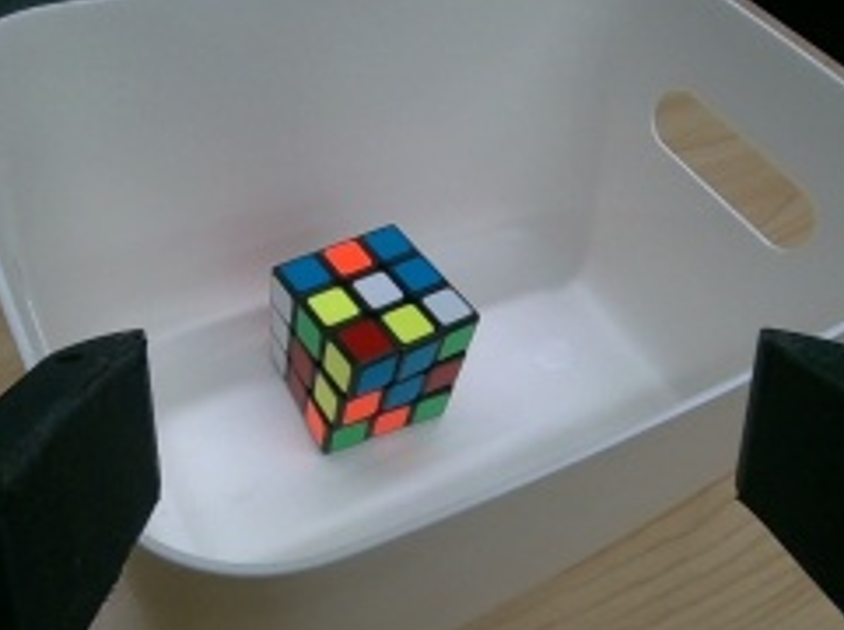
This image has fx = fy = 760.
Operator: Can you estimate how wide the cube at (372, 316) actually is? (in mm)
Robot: 81
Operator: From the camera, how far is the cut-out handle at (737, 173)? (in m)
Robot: 0.460
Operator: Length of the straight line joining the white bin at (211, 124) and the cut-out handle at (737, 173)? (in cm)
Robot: 34.1
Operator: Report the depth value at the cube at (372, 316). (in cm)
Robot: 26.9
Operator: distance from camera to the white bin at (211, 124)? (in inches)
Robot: 10.4
